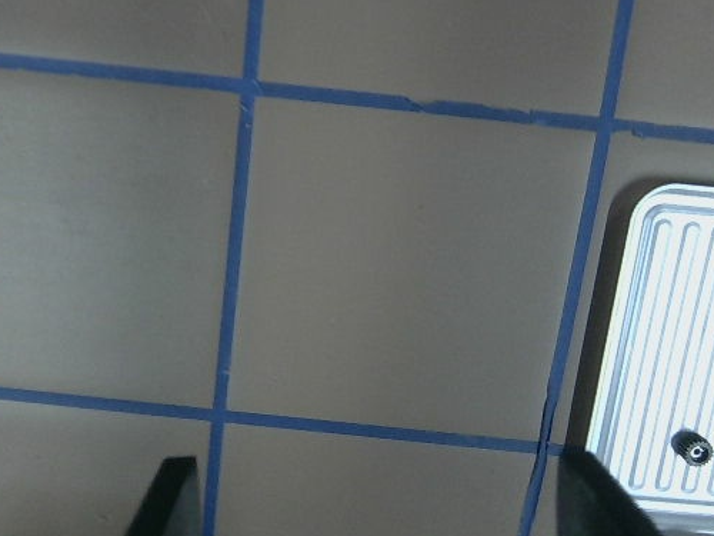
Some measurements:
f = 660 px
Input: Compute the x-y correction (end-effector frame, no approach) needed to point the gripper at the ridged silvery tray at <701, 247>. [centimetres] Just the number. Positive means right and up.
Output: [25, 2]
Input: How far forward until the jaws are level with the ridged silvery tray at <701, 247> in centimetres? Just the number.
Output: 30
